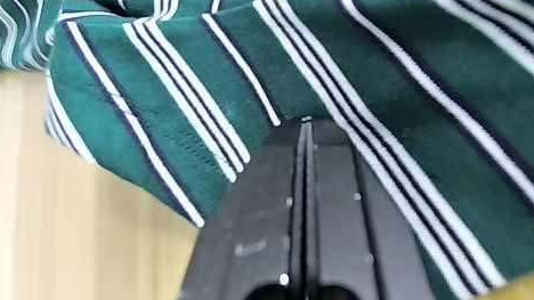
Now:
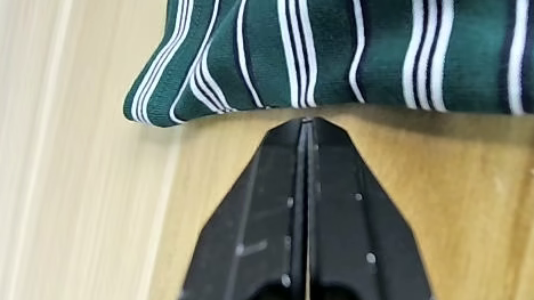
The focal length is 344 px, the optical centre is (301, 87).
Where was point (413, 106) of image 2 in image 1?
moved
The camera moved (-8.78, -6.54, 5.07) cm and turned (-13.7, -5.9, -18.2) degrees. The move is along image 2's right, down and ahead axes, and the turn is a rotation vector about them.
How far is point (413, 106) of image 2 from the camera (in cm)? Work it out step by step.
In image 1: it moved, so can't triangulate
Estimated depth ≈ 8.8 cm
